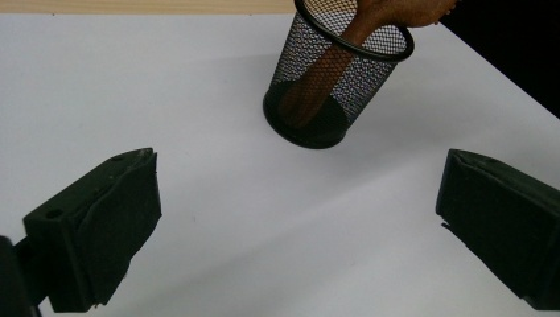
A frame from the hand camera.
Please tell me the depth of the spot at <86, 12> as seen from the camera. ~11.4 inches
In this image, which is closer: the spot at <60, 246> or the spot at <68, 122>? the spot at <60, 246>
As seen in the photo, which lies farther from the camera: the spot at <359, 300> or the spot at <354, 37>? the spot at <354, 37>
